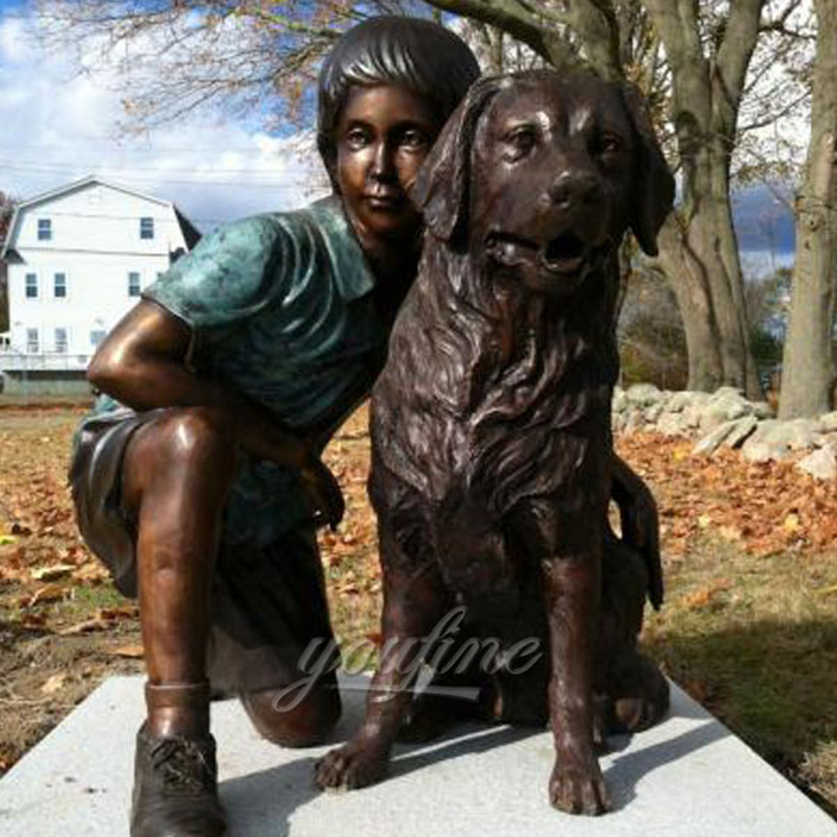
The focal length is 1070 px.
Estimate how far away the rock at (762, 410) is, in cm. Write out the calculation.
Opposite edges: (749, 413), (776, 413)
True size ≈ 25.0 cm
Apparent size = 776 - 749 = 27 px
Depth = focal length * true size / apparent size = 1070 * 25.0 / 27 = 990.7 cm
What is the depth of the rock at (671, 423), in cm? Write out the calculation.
Opposite edges: (656, 428), (689, 429)
True size ≈ 34.2 cm
Apparent size = sqrt((689 - 656)^2 + (429 - 428)^2) = 33 px
Depth = focal length * true size / apparent size = 1070 * 34.2 / 33 = 1108.9 cm
